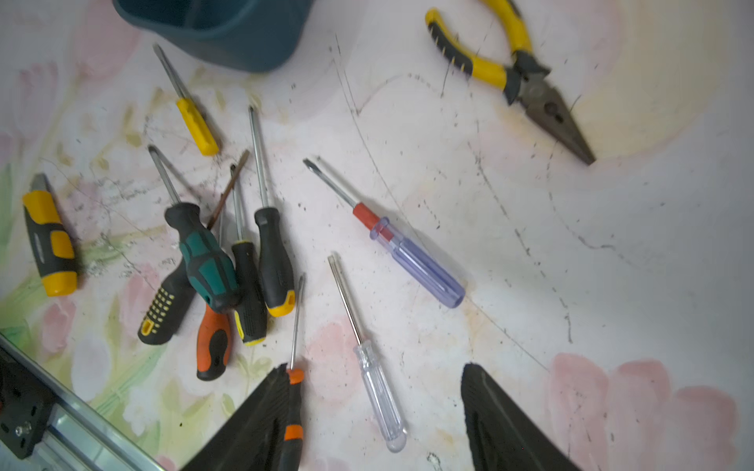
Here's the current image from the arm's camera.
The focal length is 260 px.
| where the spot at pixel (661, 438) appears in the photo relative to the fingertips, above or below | below |
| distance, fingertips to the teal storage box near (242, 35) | 0.238 m |
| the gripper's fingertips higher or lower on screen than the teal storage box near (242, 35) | lower |
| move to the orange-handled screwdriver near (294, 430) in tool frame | left by 0.063 m / down by 0.139 m / forward by 0.058 m |
